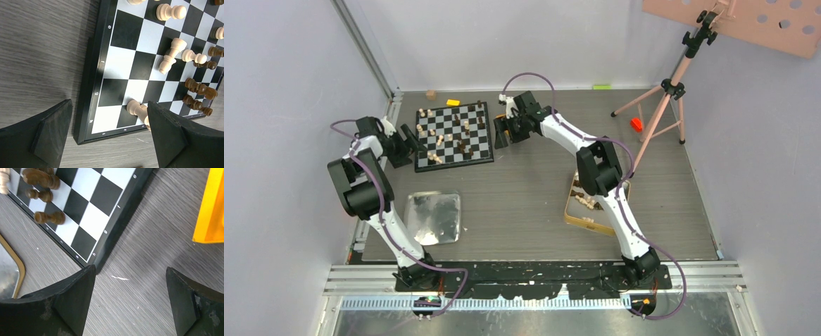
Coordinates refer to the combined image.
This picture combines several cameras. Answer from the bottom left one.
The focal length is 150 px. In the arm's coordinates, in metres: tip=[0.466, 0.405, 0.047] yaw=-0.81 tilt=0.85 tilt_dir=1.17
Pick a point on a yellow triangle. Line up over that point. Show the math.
Yellow triangle: at (221, 213)
Where the gripper would land: (139, 264)
Offset right in the image ≈ 0.076 m
Offset up in the image ≈ 0.051 m
Image right, in the arm's axes = (cos(yaw), sin(yaw)) = (cos(-0.81), sin(-0.81)) = (0.689, -0.724)
Image up, in the arm's axes = (-sin(yaw), cos(yaw)) = (0.724, 0.689)
Move = offset right × image right + offset up × image up = 0.076 × (0.689, -0.724) + 0.051 × (0.724, 0.689) = (0.089, -0.020) m
New position = tip + move = (0.466, 0.405) + (0.089, -0.020) = (0.555, 0.385) m
Length of the move = √(0.089² + (-0.020)²) = 0.091 m
Lined up already (within 0.02 m)? 0.091 ≥ 0.02, so no
